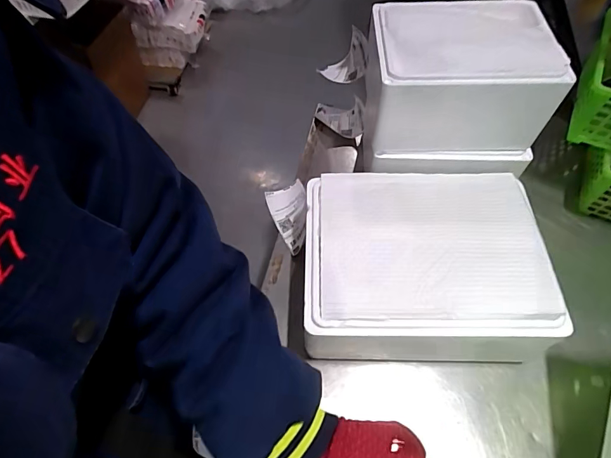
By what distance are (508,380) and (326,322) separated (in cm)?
27.0

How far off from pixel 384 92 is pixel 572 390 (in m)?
0.461

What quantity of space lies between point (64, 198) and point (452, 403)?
0.513m

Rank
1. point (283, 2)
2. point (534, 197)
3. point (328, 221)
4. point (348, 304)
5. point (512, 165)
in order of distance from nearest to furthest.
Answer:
point (348, 304), point (328, 221), point (512, 165), point (534, 197), point (283, 2)

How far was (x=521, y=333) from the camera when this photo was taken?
1.472ft

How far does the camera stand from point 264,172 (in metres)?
2.071

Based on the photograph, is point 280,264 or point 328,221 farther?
point 280,264

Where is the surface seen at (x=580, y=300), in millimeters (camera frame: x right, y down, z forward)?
(405, 105, 600)

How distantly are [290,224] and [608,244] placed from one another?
1.669 feet

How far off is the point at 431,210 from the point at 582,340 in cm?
28.7

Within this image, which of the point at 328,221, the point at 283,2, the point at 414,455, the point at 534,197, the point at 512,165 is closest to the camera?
the point at 414,455

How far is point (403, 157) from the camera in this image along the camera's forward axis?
0.598 meters

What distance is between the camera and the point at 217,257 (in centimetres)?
32.5

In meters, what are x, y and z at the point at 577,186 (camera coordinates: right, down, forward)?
(0.468, -0.073, 0.699)

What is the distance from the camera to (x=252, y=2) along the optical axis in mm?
2490

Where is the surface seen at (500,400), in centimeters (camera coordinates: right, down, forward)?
(25.2, 22.1, 52.3)

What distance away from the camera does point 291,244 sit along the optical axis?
25.17 inches

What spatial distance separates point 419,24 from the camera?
0.564 m

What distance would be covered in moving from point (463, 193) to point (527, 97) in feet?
0.453

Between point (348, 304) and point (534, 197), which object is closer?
point (348, 304)

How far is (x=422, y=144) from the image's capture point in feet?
1.894

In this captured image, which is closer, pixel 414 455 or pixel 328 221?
pixel 414 455

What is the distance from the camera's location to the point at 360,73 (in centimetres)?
68.4
